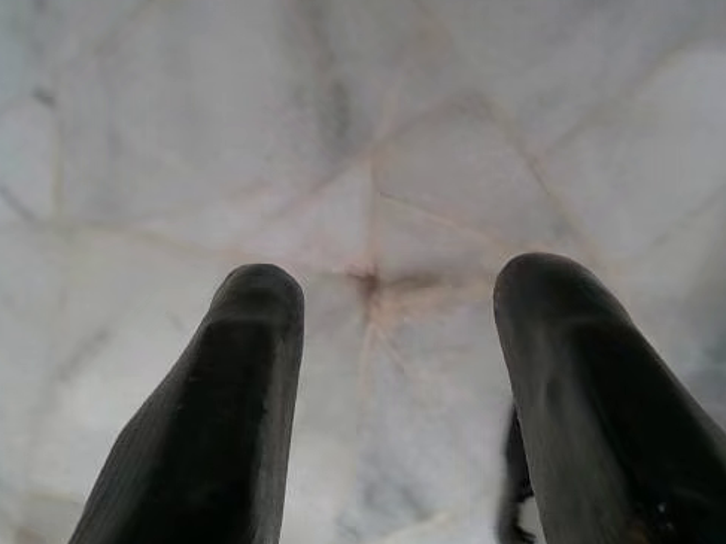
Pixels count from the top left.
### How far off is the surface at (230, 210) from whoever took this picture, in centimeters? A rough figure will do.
69

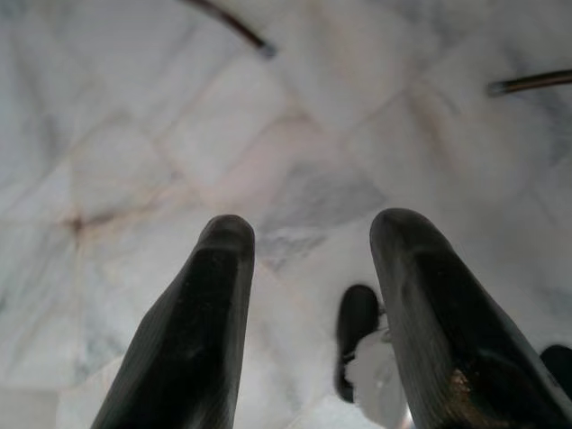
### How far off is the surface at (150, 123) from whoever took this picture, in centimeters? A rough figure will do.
77

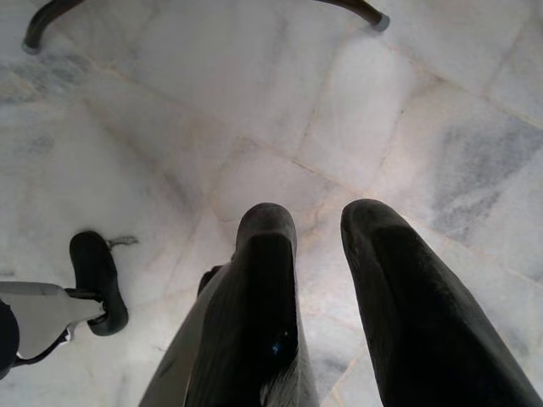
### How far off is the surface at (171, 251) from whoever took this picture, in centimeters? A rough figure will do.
64

